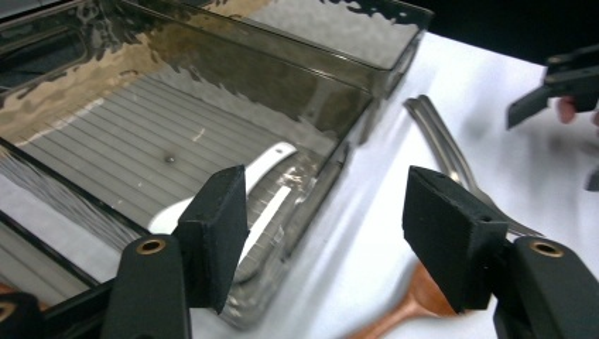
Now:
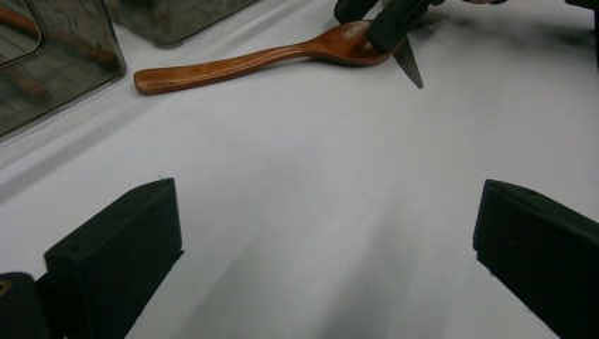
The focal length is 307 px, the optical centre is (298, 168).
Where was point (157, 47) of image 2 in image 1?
[234, 326]
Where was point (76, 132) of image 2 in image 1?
out of view
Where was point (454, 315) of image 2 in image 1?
out of view
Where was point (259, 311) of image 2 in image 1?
out of view
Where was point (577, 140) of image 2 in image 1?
out of view
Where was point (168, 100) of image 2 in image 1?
out of view
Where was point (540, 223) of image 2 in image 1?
on the gripper
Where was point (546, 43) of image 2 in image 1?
out of view
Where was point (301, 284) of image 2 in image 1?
out of view
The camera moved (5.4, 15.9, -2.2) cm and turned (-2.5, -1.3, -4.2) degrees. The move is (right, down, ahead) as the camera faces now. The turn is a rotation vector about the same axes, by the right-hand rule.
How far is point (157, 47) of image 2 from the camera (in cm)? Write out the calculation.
Same point in image 1: (234, 326)
Lens distortion: small
With the camera's turn undone = (234, 326) rotated by (2.5, 1.3, 4.2) degrees = (232, 304)
Shift in y = 304 − 47 = 257 px
Pixels from centre = 304 − 168 = 136 px
Depth = (focal length × move down − pixels from centre × move ahead) / shift = (307 × 15.9 − 136 × (-2.2)) / 257 = (4881.3 − (-299.2)) / 257 = 5180.5 / 257 = 20.2 cm
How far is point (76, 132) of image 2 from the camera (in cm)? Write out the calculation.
Same point in image 1: out of view, so can't triangulate
Estimated depth ≈ 15.0 cm
